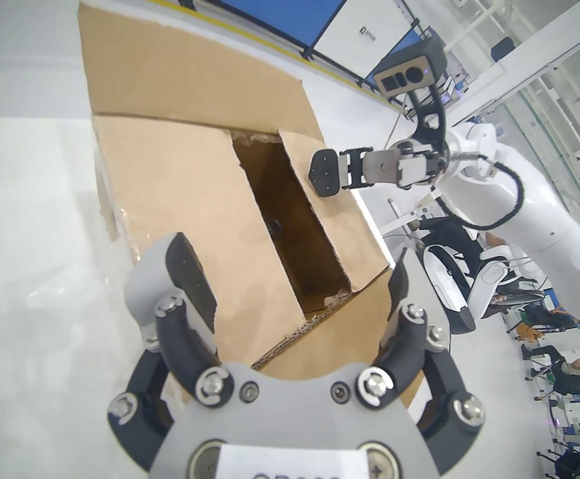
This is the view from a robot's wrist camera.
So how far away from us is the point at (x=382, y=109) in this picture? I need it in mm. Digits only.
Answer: 3745
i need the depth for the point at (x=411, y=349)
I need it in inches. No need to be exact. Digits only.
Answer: 3
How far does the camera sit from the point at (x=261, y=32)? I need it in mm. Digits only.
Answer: 2102
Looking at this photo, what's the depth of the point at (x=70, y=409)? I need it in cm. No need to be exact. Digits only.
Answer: 19
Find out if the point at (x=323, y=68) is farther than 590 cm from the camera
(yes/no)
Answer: No.
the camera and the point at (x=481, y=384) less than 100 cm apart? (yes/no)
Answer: No.
